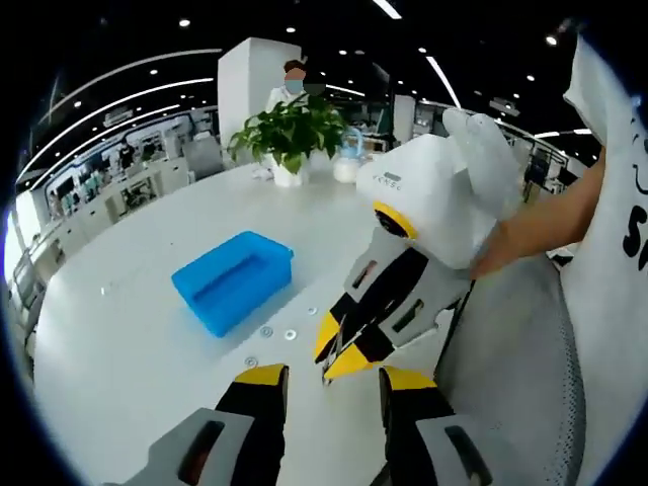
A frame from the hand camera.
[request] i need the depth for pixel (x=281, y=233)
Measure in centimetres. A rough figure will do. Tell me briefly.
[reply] The range from the camera to pixel (x=281, y=233) is 46 cm.
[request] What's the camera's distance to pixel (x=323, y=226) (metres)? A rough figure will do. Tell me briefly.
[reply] The estimated depth of pixel (x=323, y=226) from the camera is 0.49 m.
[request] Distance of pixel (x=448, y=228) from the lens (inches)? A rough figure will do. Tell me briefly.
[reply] In this image, the depth of pixel (x=448, y=228) is roughly 3 in.
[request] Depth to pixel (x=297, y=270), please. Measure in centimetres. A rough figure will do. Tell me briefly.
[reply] Pixel (x=297, y=270) has a depth from the camera of 36 cm.
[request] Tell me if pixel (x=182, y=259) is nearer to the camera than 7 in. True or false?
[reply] false
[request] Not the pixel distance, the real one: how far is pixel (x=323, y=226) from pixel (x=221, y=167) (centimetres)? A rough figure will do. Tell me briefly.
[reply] Pixel (x=323, y=226) and pixel (x=221, y=167) are 228 cm apart.
